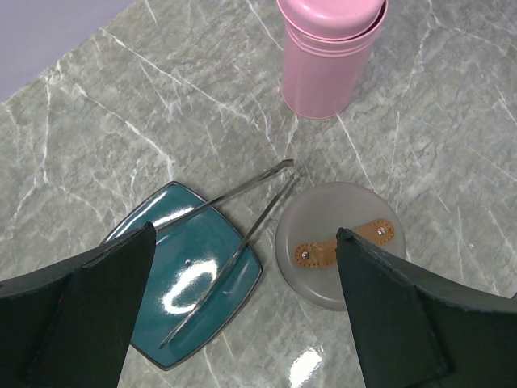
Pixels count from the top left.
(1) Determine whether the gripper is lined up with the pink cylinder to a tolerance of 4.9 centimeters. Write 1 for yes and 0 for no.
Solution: 0
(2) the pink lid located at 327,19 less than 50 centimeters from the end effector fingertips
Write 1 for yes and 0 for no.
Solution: 1
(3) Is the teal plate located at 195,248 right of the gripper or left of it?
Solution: left
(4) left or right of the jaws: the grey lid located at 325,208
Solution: right
